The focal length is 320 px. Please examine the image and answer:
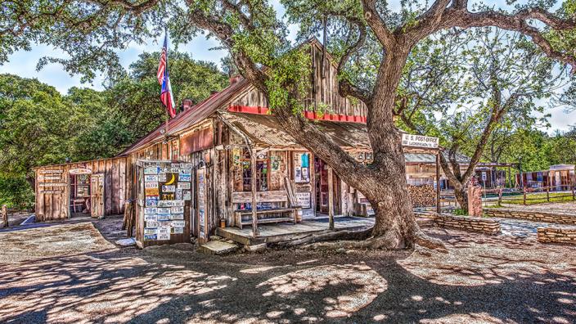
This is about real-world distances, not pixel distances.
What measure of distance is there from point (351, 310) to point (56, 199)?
53.9 feet

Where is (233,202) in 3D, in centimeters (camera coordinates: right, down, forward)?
(-154, 115, 916)

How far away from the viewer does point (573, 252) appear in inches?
279

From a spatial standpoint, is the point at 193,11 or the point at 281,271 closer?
the point at 281,271

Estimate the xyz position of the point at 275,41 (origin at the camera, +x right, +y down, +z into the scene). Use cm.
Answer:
(-31, -297, 797)

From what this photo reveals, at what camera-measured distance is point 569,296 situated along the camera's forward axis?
178 inches

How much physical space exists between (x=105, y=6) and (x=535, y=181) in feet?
129

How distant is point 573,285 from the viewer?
4.98 metres

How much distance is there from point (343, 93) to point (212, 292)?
22.2 ft

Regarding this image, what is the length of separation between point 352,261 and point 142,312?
4.02 m

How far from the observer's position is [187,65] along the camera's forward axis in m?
23.7

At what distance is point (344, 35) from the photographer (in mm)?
11289

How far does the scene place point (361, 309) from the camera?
13.7 feet

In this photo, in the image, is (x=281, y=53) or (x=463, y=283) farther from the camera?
(x=281, y=53)

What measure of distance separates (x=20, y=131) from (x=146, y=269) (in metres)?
16.8

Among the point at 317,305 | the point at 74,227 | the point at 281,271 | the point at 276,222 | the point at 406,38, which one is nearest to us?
the point at 317,305

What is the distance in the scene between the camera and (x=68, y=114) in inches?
780

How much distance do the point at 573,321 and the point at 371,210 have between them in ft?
27.7

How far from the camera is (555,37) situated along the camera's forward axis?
378 inches

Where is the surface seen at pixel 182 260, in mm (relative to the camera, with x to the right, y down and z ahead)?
(-2365, 2201, 7223)

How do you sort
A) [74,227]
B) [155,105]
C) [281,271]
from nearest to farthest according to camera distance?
[281,271] → [74,227] → [155,105]

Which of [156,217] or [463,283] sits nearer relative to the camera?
[463,283]

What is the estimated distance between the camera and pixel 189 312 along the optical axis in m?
4.19
